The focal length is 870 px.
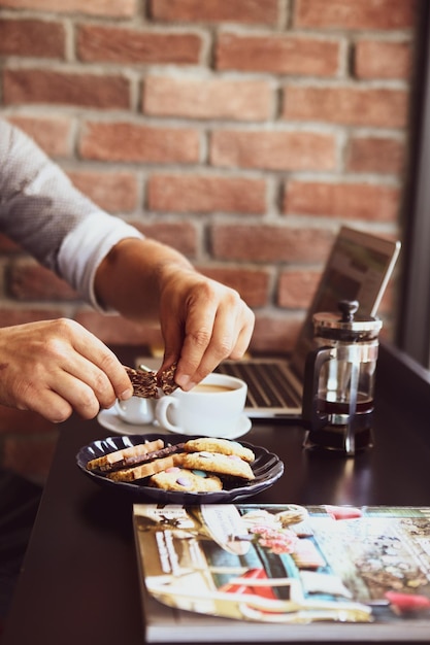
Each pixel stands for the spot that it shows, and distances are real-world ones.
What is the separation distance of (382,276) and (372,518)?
0.53 meters

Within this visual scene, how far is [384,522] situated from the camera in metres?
0.79

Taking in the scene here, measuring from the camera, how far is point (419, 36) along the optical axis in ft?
5.24

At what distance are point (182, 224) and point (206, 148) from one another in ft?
0.48

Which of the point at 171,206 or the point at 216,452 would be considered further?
the point at 171,206

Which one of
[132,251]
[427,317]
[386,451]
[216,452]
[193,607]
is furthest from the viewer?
[427,317]

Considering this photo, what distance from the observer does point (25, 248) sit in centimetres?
155

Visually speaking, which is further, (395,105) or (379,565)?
(395,105)

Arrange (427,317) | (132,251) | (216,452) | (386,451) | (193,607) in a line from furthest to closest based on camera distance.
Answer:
(427,317) → (132,251) → (386,451) → (216,452) → (193,607)

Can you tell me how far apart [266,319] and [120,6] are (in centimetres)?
63

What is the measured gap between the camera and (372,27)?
1586mm

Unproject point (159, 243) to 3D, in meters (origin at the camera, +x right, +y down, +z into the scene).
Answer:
(-0.10, -0.14, 1.51)

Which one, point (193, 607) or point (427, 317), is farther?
point (427, 317)

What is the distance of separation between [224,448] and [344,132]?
905mm

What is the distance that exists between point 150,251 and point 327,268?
322mm

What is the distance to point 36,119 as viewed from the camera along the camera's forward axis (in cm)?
157

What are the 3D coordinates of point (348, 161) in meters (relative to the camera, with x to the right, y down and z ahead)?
(0.25, -0.30, 1.63)

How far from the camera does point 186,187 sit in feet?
5.28

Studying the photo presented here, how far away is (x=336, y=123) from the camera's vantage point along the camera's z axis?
1.62 m

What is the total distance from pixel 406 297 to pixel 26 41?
85cm

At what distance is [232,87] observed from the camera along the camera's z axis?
1.58 metres

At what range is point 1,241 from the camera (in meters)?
1.62

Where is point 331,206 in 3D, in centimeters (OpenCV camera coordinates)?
(22, -22, 164)
